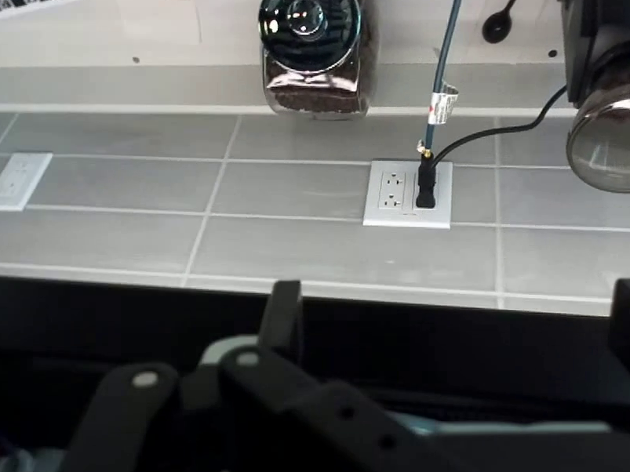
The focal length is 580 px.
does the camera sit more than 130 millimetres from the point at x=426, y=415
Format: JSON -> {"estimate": true}
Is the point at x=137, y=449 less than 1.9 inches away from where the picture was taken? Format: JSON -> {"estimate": false}
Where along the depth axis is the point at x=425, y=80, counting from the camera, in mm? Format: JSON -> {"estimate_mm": 821}
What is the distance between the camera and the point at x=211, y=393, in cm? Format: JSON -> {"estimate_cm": 11.5}
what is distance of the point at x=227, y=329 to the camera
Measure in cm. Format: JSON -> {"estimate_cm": 32.8}
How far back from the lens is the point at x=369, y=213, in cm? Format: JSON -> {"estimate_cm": 67.8}
